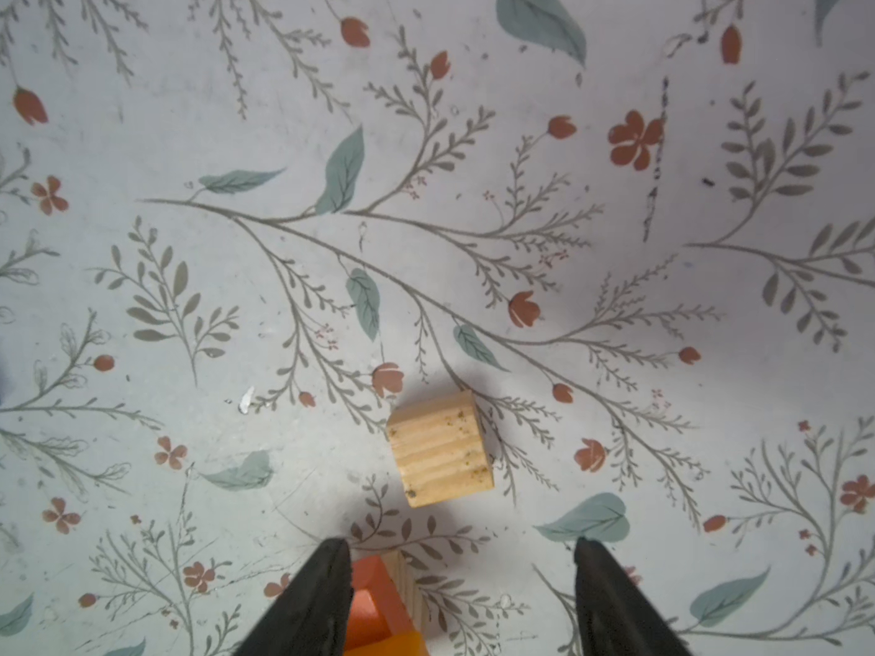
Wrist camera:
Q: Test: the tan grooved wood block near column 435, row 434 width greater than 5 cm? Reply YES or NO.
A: NO
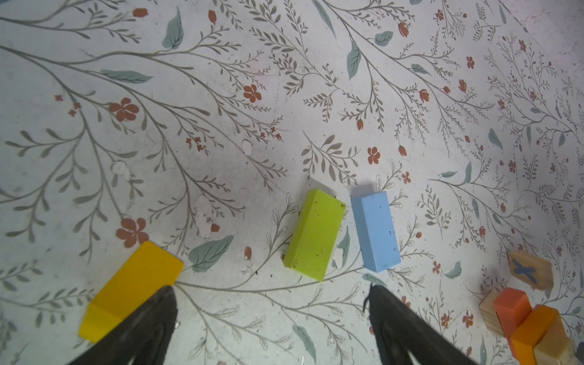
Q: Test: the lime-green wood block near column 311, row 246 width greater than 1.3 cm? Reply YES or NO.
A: YES
